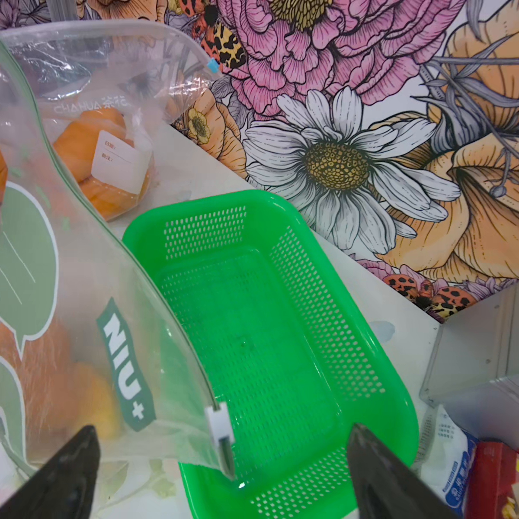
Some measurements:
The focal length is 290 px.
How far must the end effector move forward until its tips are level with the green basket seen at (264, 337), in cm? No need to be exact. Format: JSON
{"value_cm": 28}

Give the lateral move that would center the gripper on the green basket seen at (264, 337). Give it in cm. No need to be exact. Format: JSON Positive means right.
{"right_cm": 6}

